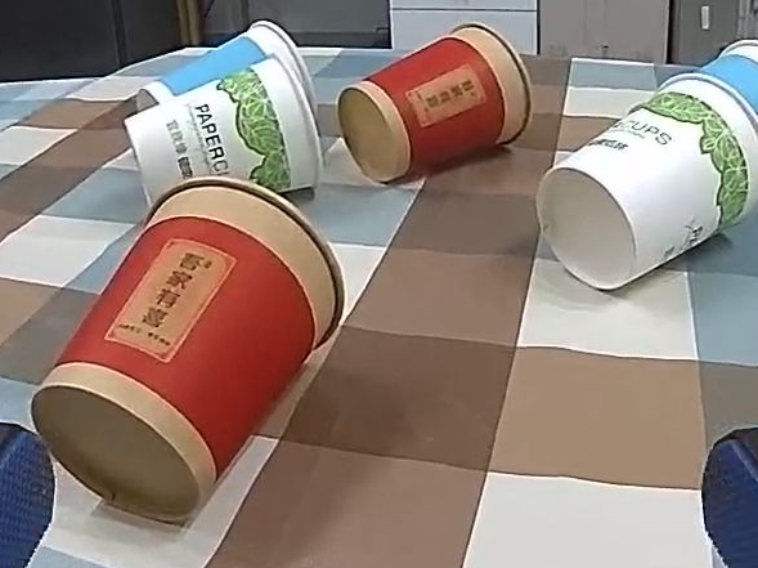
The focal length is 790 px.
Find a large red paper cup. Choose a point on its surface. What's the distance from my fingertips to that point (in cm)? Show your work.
Where the fingertips would meet: pixel (383, 437), depth ≈ 12.9 cm
Large red paper cup: pixel (223, 296), depth ≈ 21.3 cm
Ahead = object depth - fingertip depth = 21.3 - 12.9 = 8.4 cm
Right of the fingertips ≈ -4.3 cm
Down from the fingertips ≈ -1.5 cm
Straight-line distance = sqrt(ahead^2 + right^2 + down^2) = sqrt(8.4^2 + (-4.3)^2 + (-1.5)^2) = 9.6 cm
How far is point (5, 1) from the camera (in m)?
2.01
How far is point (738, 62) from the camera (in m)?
0.37
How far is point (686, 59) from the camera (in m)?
1.67
